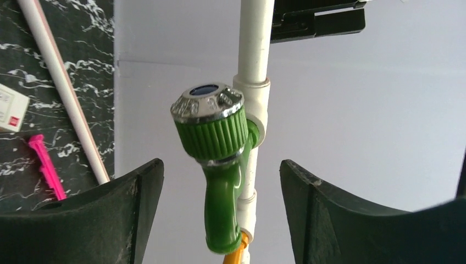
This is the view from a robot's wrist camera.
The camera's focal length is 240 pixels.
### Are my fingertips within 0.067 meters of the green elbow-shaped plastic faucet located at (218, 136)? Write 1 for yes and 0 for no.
1

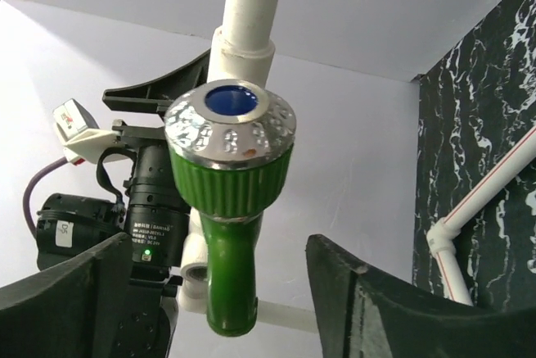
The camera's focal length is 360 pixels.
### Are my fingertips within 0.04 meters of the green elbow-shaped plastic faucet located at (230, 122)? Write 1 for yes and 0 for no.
0

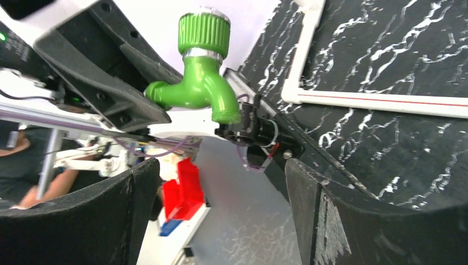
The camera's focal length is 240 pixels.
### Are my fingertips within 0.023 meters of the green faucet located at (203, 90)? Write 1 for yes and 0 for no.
0

